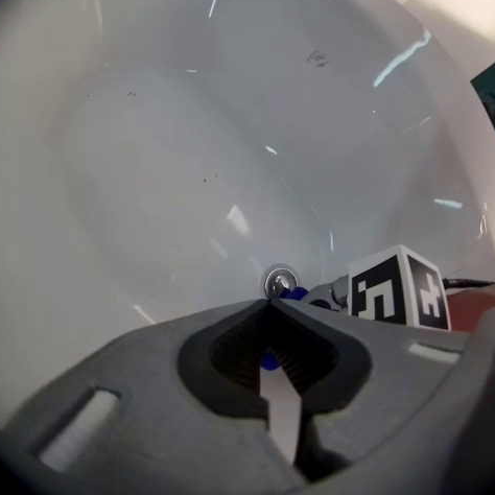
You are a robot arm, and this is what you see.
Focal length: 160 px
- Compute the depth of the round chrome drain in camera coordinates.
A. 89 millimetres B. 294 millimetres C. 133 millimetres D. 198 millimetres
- B.
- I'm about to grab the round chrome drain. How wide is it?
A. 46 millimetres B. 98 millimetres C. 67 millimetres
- C.
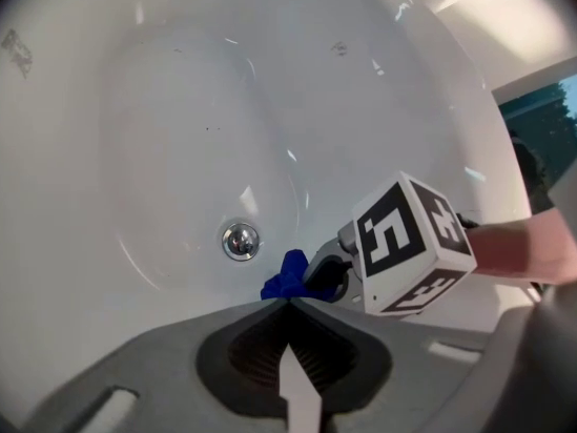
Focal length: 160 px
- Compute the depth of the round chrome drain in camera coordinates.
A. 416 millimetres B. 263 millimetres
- B.
